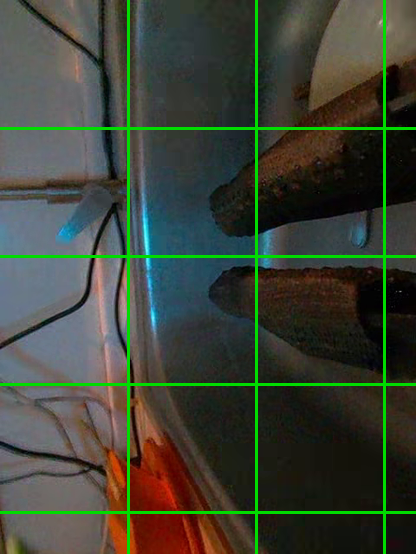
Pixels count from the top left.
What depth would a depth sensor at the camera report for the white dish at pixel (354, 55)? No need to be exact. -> about 30 cm
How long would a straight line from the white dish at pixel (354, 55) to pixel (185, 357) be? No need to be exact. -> about 35 cm
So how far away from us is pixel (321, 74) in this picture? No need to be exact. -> about 32 cm
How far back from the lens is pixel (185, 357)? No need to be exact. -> about 41 cm
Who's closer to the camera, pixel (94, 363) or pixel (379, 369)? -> pixel (379, 369)
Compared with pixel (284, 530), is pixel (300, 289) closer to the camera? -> yes
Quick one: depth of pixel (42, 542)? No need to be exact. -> about 51 cm
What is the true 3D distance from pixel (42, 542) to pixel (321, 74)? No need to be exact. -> about 71 cm
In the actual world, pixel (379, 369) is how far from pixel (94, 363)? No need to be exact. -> about 49 cm
